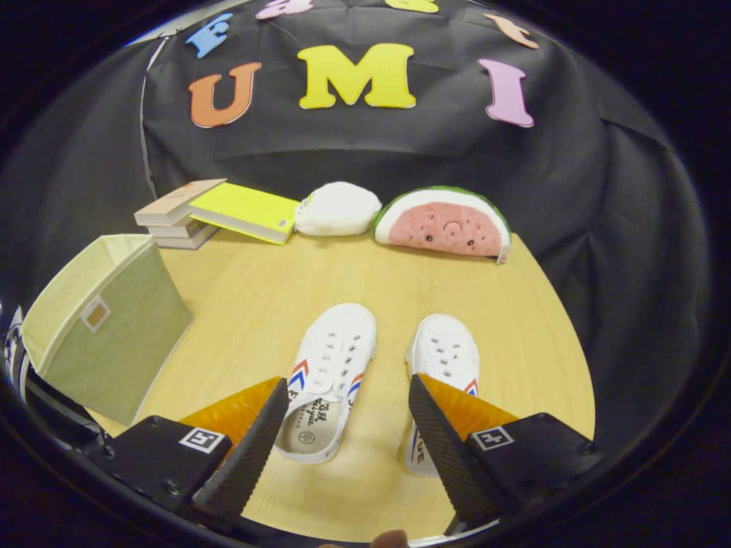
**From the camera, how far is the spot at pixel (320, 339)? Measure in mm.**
263 mm

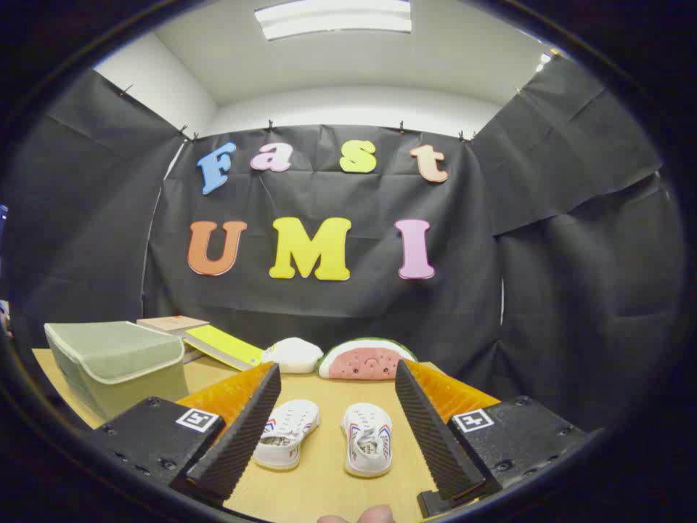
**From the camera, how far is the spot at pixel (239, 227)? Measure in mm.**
1047 mm

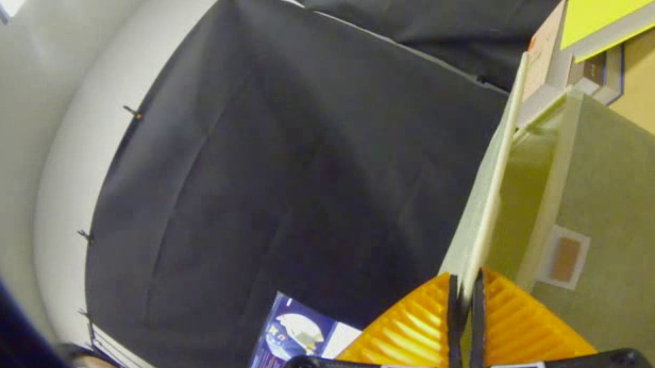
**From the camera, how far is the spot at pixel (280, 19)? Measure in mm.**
1250 mm

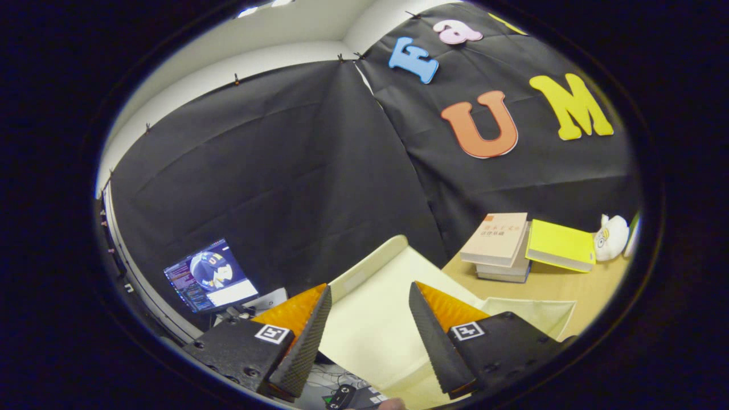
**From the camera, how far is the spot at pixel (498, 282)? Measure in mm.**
407 mm

